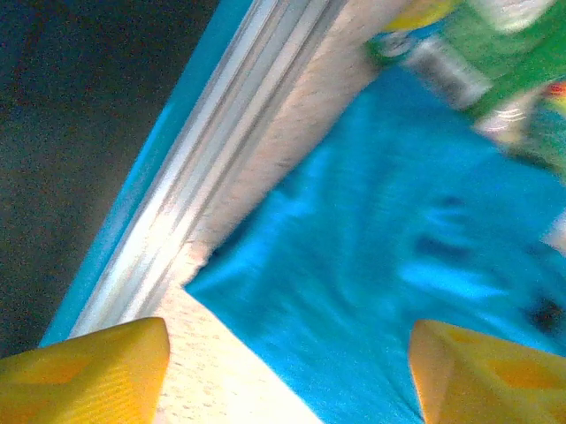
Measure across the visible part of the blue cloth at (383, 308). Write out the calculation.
Physical size ≈ 16.6 cm
Endpoints: (302, 398), (517, 162)
Size in the image = sqrt((517 - 302)^2 + (398 - 162)^2) = 319 px
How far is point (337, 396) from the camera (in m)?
0.19
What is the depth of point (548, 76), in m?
0.15
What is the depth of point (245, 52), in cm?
20.1
